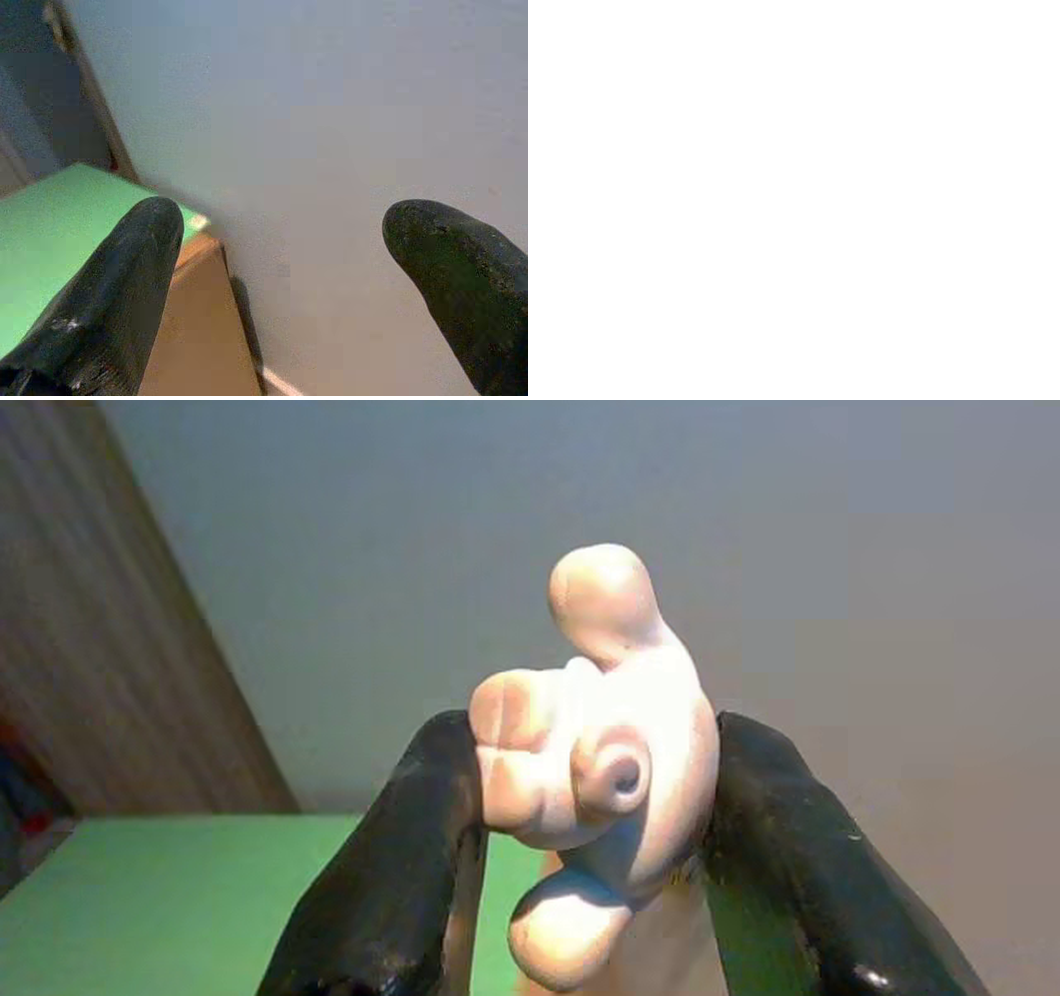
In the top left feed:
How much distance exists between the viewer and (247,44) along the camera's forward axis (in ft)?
1.009

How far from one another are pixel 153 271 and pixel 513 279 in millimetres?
74

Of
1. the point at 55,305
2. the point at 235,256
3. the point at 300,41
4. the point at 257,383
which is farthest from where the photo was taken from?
the point at 257,383

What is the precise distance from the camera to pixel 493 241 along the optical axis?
0.231 ft

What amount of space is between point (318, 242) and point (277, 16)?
0.233 meters

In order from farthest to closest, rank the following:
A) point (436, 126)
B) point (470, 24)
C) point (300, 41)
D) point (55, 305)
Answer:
point (300, 41), point (436, 126), point (470, 24), point (55, 305)

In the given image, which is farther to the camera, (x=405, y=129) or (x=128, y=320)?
(x=405, y=129)

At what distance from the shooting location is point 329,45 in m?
0.251

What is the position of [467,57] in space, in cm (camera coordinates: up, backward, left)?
(7.9, -19.4, -11.9)

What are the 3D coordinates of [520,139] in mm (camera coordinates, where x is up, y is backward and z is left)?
(32, -196, -151)

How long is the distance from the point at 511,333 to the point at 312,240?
32.7cm

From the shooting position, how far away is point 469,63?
0.195 metres

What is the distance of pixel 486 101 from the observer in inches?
7.80

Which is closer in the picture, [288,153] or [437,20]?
[437,20]

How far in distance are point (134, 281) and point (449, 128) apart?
222 millimetres

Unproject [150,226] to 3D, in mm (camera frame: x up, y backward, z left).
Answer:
(-8, -81, 28)

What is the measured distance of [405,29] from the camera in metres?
0.209

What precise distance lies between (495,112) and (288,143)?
180 millimetres

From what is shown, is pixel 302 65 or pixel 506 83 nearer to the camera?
pixel 506 83

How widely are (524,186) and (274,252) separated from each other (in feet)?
0.985

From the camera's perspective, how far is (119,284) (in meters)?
0.063

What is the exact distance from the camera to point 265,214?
428 millimetres

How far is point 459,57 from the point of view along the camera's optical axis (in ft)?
0.645
